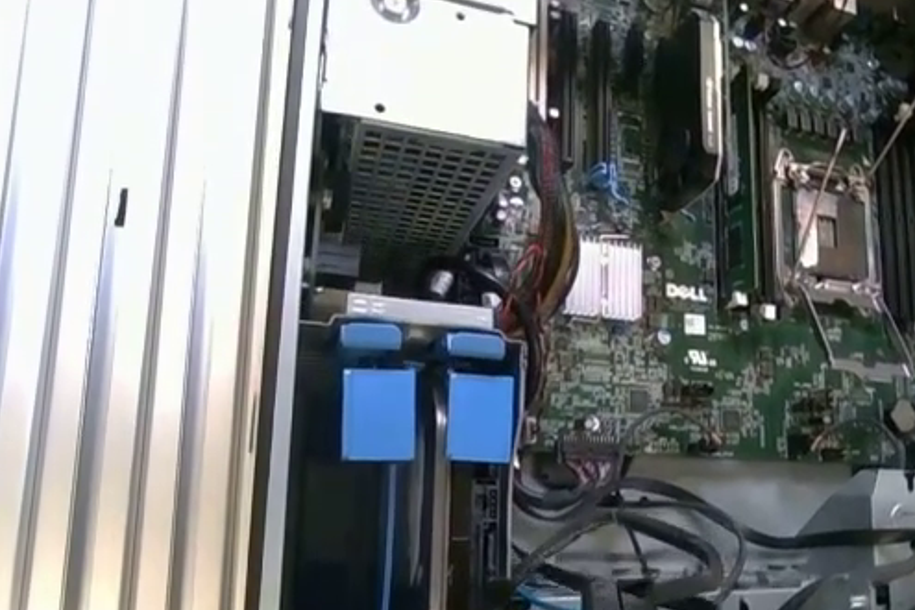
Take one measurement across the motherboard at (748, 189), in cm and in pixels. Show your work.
Real size: about 25.5 cm
Edges: (734, 457), (756, 43)
Size in pixels = sqrt((756 - 734)^2 + (457 - 43)^2) = 415 px
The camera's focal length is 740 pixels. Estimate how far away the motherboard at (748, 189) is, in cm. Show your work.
Depth = focal length * real size / size in pixels = 740 * 25.5 / 415 = 45.5 cm
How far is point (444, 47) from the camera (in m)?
0.224
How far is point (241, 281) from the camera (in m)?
0.361
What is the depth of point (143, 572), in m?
0.326
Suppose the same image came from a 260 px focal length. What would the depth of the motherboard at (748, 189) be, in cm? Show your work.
Depth = focal length * real size / size in pixels = 260 * 25.5 / 415 = 16.0 cm
